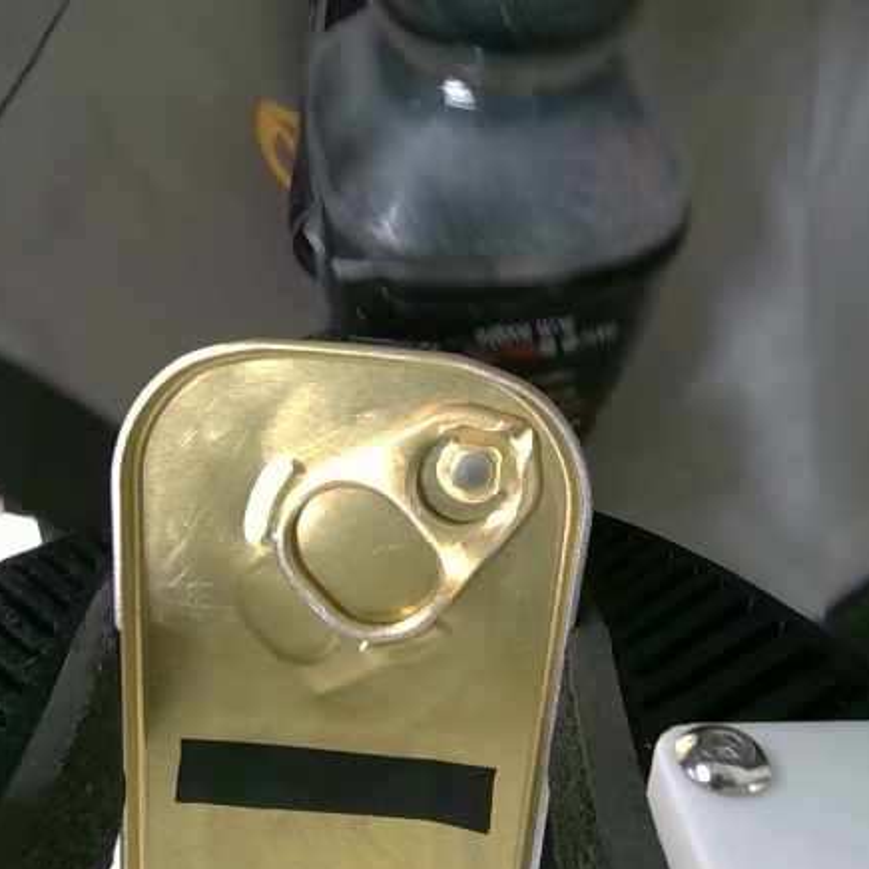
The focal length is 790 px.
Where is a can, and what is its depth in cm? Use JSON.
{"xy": [353, 523], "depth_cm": 9.0}
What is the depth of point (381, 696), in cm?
9.4
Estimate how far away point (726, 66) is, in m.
0.28
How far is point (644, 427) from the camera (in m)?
0.24
